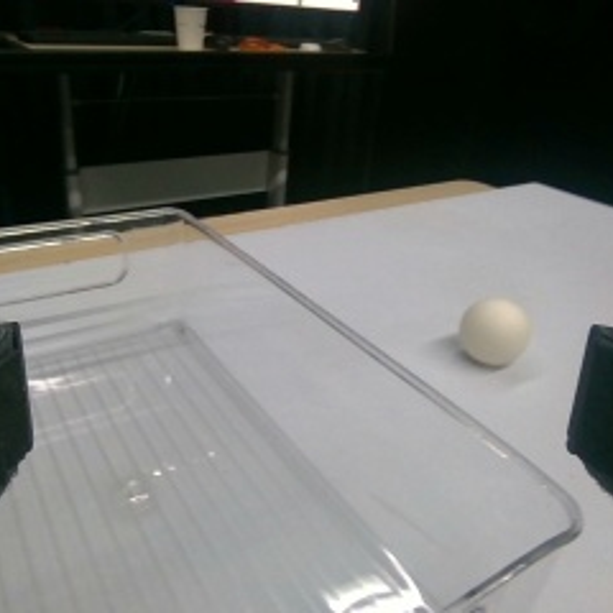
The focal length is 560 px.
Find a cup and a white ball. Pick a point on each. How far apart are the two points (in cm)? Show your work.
Cup: at (187, 29), depth ≈ 130.6 cm
White ball: at (496, 325), depth ≈ 32.2 cm
Gap across the image ≈ 72.9 cm
Depth gap = 130.6 - 32.2 = 98.4 cm
Straight-line distance = √(gap across the image² + depth gap²) = √(72.9² + 98.4²) = 122.5 cm
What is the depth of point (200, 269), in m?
0.323
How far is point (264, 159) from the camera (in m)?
2.046
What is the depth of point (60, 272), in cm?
41.9
